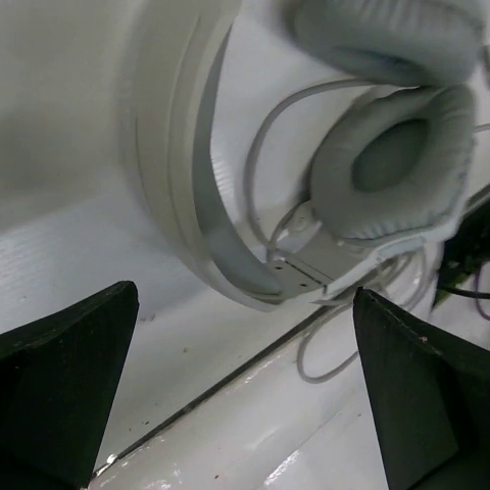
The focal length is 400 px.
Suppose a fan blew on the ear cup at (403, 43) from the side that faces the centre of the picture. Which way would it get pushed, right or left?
Right.
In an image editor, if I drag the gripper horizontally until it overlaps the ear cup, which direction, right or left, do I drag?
Right.
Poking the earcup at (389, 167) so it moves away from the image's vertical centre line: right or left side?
Left.
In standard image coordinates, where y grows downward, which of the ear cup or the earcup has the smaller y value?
The ear cup.
